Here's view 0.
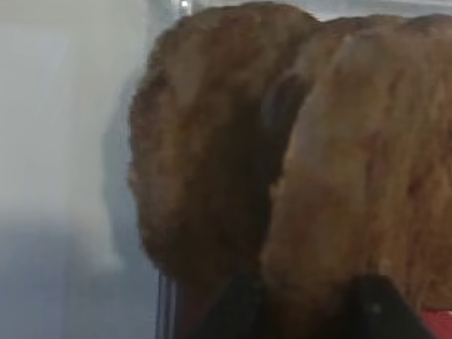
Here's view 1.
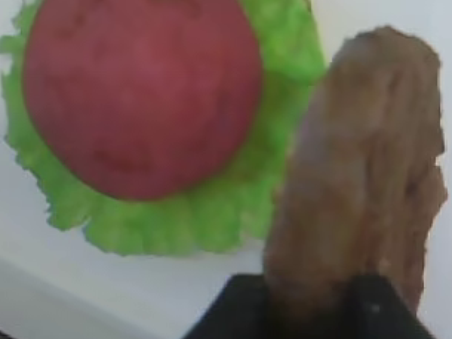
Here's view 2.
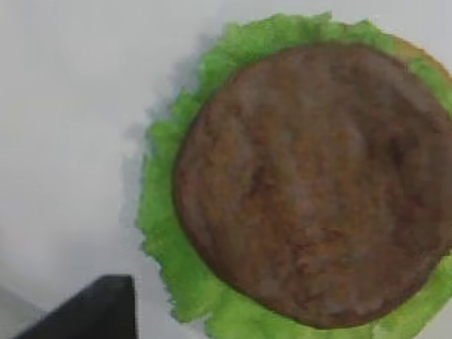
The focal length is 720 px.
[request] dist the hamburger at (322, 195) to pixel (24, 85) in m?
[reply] The distance is about 0.122 m.
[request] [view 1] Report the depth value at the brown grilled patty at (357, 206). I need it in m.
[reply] Somewhere near 0.114 m.
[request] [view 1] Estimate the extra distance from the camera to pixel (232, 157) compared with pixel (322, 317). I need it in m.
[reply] Depth difference is 0.134 m.
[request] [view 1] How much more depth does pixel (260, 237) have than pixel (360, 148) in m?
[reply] It's 0.135 m farther away.
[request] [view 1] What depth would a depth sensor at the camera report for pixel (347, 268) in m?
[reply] I'd estimate 0.114 m.
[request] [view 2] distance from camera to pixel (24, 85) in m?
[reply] Depth: 0.280 m.
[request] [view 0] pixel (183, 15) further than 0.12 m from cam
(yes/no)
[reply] Yes.
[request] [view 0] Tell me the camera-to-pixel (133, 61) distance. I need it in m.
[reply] It's about 0.254 m away.
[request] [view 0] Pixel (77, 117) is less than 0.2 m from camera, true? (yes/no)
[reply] No.
